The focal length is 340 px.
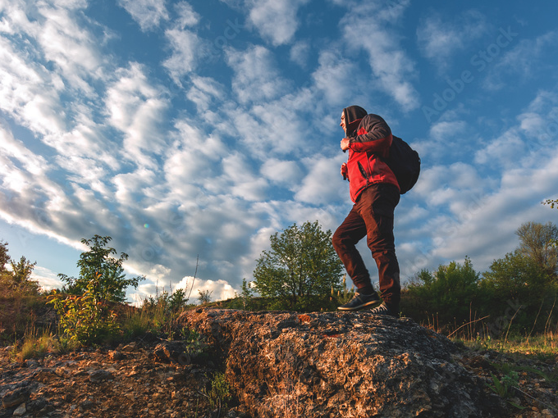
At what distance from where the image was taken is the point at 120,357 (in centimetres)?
428

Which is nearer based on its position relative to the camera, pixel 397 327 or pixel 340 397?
pixel 340 397

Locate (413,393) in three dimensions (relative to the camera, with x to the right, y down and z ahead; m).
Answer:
(1.07, 1.49, 2.93)

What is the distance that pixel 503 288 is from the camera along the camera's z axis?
24.0m

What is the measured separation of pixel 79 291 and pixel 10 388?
6.63 ft

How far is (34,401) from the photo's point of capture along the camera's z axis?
3.32 m

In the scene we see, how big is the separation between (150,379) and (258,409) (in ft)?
4.28

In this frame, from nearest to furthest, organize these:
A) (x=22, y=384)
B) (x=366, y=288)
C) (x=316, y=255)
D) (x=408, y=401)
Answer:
(x=408, y=401) → (x=22, y=384) → (x=366, y=288) → (x=316, y=255)

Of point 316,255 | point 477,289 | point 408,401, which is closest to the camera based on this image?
point 408,401

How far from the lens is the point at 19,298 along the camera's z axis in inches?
376

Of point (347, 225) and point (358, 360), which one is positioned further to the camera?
point (347, 225)

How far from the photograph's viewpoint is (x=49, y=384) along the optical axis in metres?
3.61

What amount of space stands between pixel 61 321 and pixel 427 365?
489 cm

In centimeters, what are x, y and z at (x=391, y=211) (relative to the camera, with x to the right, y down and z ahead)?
(143, 3, 461)

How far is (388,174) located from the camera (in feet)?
15.3

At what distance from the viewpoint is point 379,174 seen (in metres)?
4.66

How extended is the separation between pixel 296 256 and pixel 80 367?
9549 millimetres

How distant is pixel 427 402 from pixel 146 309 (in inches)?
182

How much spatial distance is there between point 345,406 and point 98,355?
3266 mm

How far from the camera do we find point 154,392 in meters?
3.60

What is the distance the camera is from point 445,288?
20038mm

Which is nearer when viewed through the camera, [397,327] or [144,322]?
[397,327]

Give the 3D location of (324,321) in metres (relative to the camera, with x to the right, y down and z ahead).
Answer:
(0.48, 1.25, 3.90)
